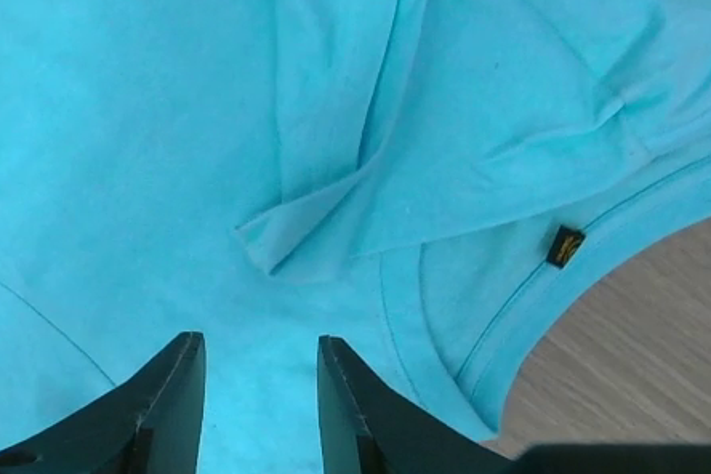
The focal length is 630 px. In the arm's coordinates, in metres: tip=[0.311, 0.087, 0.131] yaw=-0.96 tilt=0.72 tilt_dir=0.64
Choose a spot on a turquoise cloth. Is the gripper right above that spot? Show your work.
Turquoise cloth: pixel (101, 122)
Where the gripper would land: (269, 276)
Offset right in the picture ≈ -0.070 m
Offset up in the picture ≈ 0.061 m
Picture right, in the arm's axes = (cos(yaw), sin(yaw)) = (cos(-0.96), sin(-0.96)) = (0.574, -0.819)
Picture up, in the arm's axes = (-sin(yaw), cos(yaw)) = (0.819, 0.574)
Move = offset right × picture right + offset up × picture up = -0.070 × (0.574, -0.819) + 0.061 × (0.819, 0.574) = (0.010, 0.092) m
Target = tip + move = (0.311, 0.087) + (0.010, 0.092) = (0.321, 0.179) m
Distance to move = √(0.010² + 0.092²) = 0.093 m
Lined up (within 0.02 m)? 0.093 ≥ 0.02, so no
